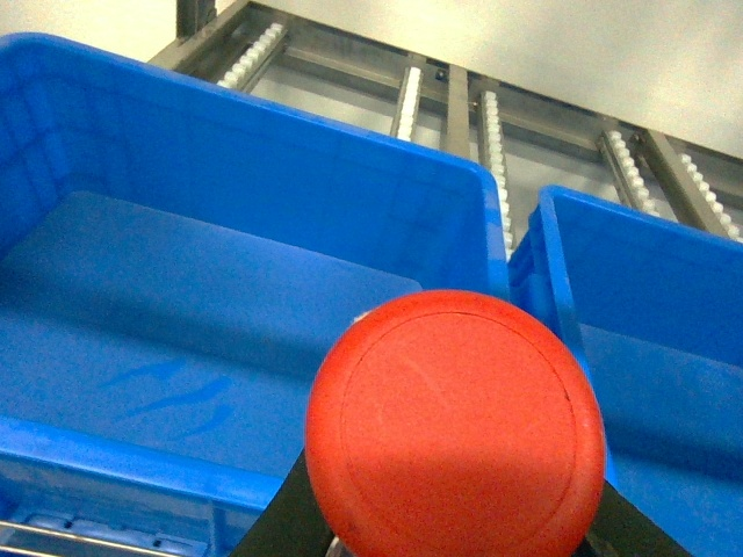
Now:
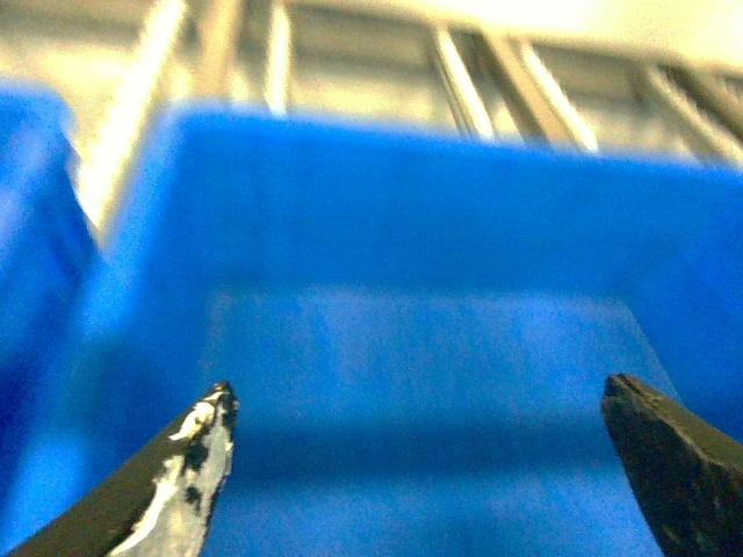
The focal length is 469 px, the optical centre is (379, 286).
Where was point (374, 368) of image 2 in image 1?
[597, 378]
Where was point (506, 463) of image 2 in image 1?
[692, 464]
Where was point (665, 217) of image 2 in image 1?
out of view
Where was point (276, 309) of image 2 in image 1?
hidden
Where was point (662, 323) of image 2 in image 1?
out of view
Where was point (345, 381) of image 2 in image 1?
hidden
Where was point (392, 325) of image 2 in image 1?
[607, 351]
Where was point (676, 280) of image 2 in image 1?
out of view
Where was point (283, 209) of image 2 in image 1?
[572, 258]
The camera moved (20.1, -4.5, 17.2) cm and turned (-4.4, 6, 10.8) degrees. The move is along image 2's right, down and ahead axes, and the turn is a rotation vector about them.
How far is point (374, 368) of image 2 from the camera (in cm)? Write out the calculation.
Match in image 1: (597, 378)
Lens distortion: small
Without the rotation = (597, 378) rotated by (4.4, -6, -10.8) degrees = (548, 303)
Disparity in x = 548 - 374 = 174 px
Pixels from centre = 548 - 379 = 169 px
Depth = (focal length * move right - pixels from centre * move ahead) / disparity = (469 * 20.1 - 169 * 17.2) / 174 = (9426.9 - 2906.8) / 174 = 6520.1 / 174 = 37.5 cm
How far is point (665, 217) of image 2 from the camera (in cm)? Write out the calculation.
Match in image 1: out of view, so can't triangulate
Depth: about 36.9 cm
